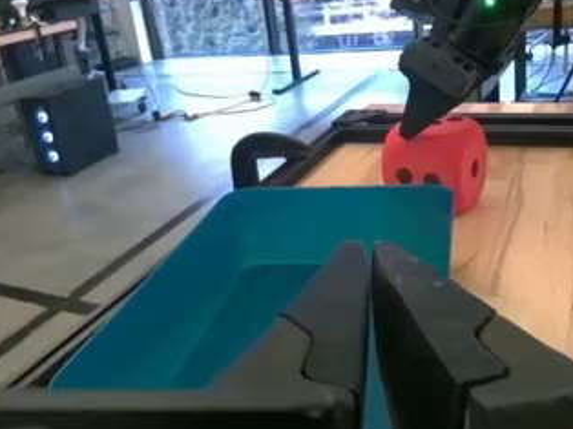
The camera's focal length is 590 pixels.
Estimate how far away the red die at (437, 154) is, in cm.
58.4
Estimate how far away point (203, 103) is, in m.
4.64
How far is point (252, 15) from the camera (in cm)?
515.2
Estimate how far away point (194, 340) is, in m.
0.41
